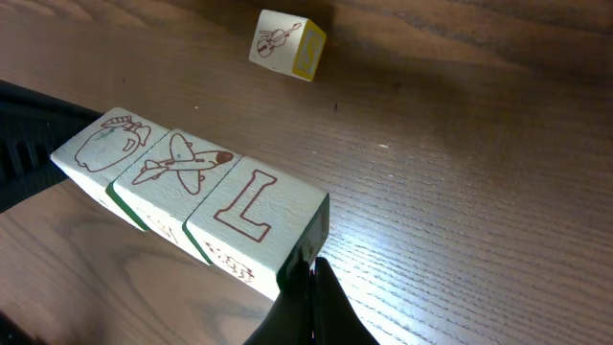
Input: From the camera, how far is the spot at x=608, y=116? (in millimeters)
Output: 138 millimeters
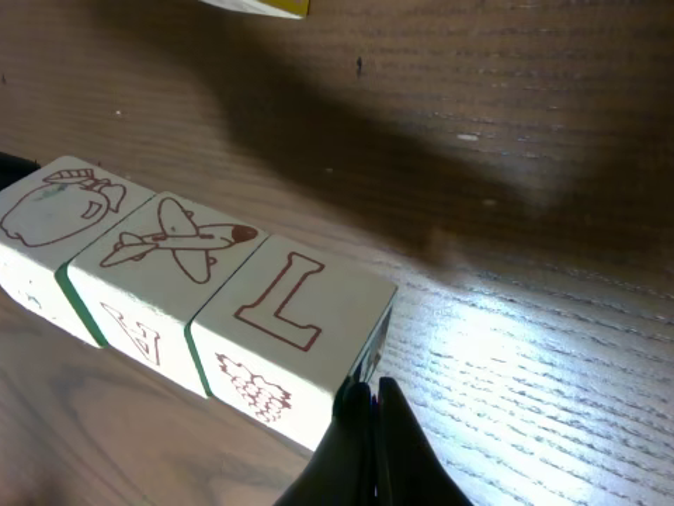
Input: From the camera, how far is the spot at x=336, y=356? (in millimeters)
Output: 80 millimeters
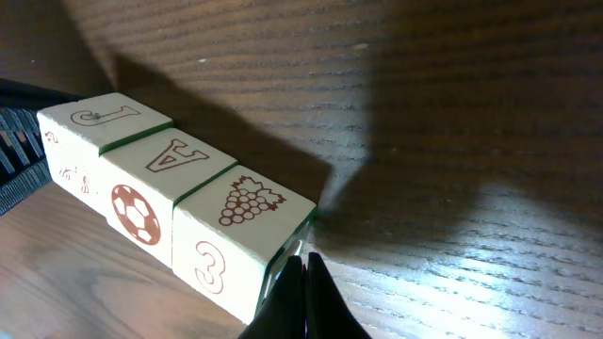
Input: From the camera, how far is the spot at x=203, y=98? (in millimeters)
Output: 101 millimeters
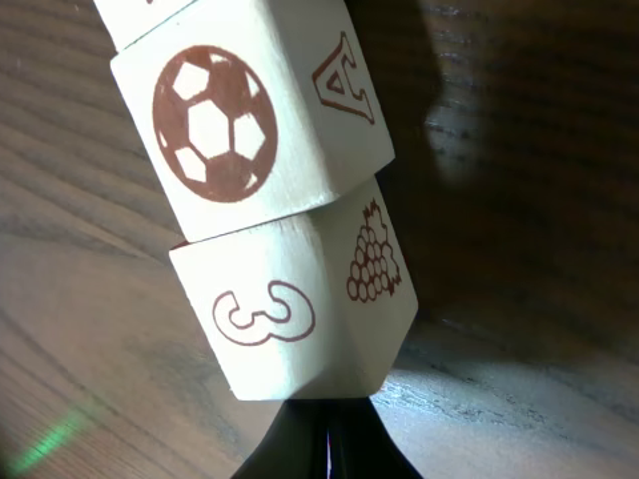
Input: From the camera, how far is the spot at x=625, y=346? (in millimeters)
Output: 75 millimeters
